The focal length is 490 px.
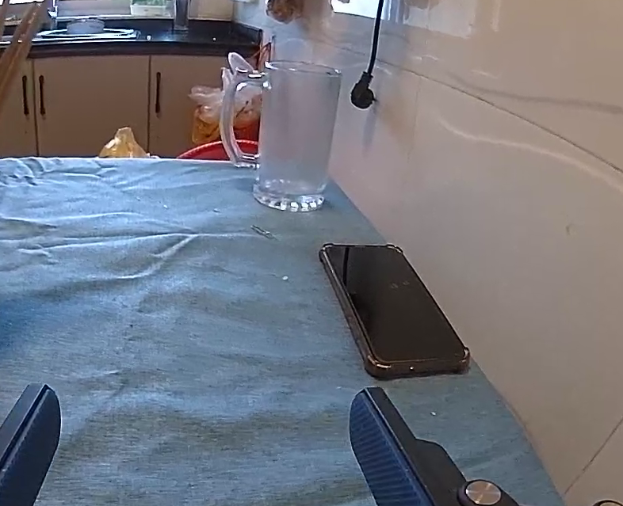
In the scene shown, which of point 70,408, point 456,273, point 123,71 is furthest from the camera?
point 123,71

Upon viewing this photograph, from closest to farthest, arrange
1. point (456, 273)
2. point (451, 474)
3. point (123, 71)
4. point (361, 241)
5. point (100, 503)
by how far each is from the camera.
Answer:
point (451, 474) → point (100, 503) → point (361, 241) → point (456, 273) → point (123, 71)

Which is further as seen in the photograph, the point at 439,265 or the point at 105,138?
the point at 105,138

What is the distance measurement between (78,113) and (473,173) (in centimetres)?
124.4

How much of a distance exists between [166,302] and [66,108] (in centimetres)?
125.8

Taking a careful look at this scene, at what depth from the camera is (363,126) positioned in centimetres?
77.2

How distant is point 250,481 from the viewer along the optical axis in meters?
0.216

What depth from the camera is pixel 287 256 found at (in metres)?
0.421

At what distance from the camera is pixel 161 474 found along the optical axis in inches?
8.18

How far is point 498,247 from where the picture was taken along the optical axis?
1.579 feet

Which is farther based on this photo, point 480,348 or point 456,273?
point 456,273

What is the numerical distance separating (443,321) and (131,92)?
129.4 cm

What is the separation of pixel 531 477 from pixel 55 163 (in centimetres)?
57.2

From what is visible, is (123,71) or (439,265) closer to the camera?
(439,265)

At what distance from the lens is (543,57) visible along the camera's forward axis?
39.6cm

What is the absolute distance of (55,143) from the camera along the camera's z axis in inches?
52.98

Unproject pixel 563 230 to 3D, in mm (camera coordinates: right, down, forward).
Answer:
(228, -21, 395)

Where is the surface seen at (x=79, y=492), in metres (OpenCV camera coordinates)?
(-0.102, 0.112, 0.186)

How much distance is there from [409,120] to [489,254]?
0.770ft

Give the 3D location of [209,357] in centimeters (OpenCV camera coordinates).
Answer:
(-6.2, 6.5, 29.1)

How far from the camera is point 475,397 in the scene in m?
0.301

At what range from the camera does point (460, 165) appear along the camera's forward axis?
539mm

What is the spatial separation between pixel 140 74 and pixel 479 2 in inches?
44.85
